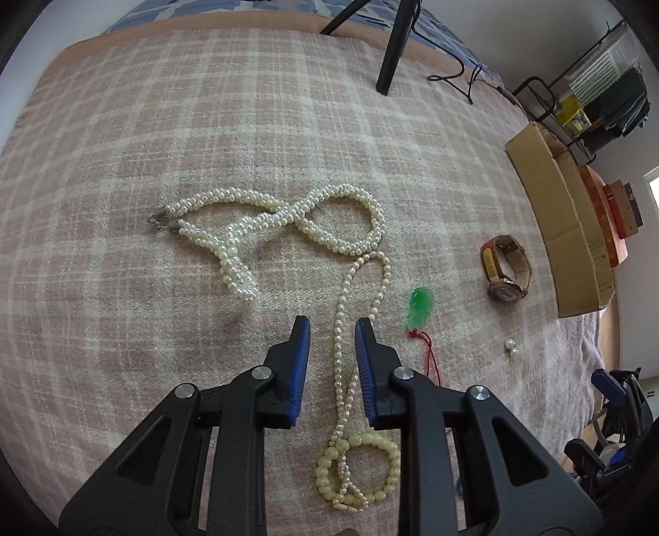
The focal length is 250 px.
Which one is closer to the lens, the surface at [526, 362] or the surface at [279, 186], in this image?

the surface at [279, 186]

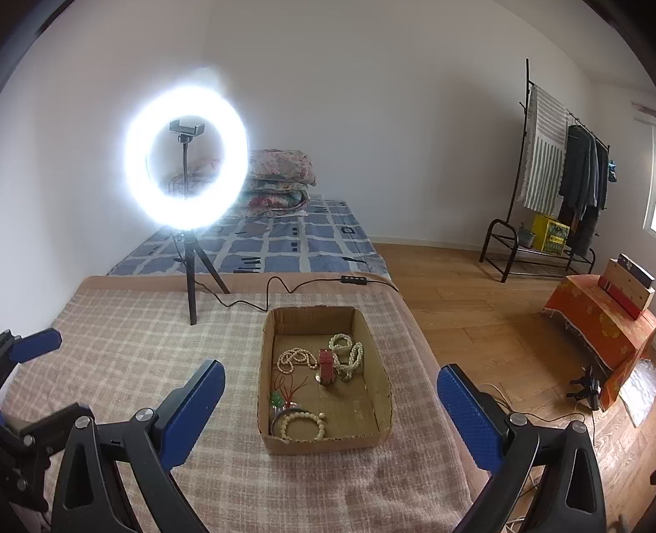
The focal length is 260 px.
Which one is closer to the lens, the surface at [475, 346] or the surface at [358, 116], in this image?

the surface at [475, 346]

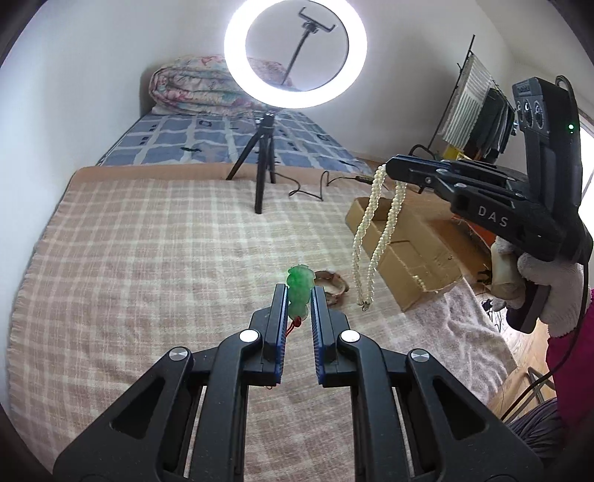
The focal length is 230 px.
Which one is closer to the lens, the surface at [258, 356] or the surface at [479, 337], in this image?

the surface at [258, 356]

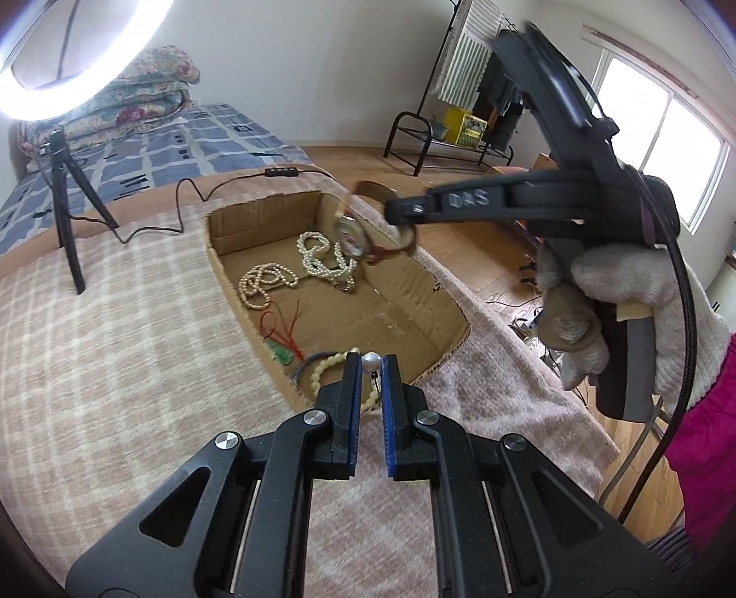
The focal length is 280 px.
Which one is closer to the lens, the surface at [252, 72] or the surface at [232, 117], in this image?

the surface at [232, 117]

